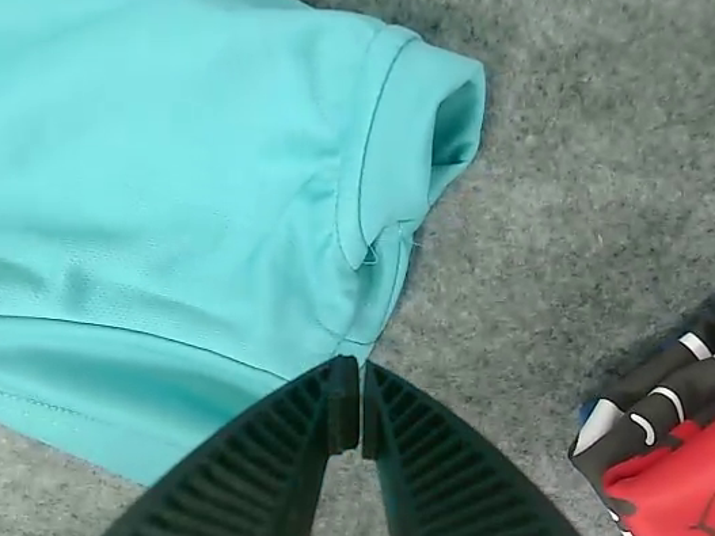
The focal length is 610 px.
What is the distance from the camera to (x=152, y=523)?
0.279 ft

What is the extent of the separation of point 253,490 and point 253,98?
0.373 ft

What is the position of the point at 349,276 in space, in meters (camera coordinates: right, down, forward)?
(-0.003, 0.003, 0.196)

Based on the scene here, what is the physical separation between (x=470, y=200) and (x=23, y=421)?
17.3 centimetres

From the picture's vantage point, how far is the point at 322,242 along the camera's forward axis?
0.189 metres

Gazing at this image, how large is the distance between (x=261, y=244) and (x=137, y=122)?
0.049m

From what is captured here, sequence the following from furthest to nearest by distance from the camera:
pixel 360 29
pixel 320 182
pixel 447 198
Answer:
pixel 447 198 > pixel 320 182 > pixel 360 29

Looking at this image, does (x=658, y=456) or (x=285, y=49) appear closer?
(x=285, y=49)

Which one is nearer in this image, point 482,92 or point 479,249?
point 482,92

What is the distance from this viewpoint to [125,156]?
0.188m

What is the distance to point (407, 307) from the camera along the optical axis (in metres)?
0.222

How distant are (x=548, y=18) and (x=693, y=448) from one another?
0.141m

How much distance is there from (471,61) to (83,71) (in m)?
0.109

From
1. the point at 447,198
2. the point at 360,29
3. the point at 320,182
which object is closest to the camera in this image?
the point at 360,29

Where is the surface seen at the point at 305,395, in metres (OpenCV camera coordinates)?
(-0.010, 0.025, 0.119)

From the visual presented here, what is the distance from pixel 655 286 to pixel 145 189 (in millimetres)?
177

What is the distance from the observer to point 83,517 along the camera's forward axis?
0.861ft

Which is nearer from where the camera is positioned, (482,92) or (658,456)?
(482,92)

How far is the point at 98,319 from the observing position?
0.667 ft

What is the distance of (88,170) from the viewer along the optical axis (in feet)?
0.625

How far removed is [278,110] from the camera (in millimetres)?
172

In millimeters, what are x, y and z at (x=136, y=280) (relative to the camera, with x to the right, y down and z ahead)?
(-70, 4, 201)

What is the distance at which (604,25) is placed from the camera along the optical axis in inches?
7.34
